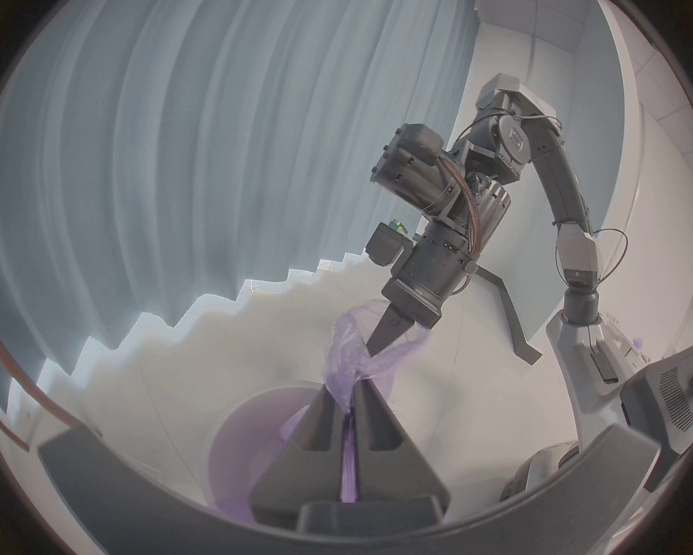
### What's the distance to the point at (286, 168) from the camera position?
Close to 21.0 inches.

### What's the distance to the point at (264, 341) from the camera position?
Close to 21.8 inches.

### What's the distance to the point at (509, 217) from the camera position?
Close to 54.8 inches.

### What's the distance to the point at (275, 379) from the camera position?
Close to 18.2 inches.

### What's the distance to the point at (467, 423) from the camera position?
Close to 18.0 inches.

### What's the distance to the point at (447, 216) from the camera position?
Close to 7.0 inches.

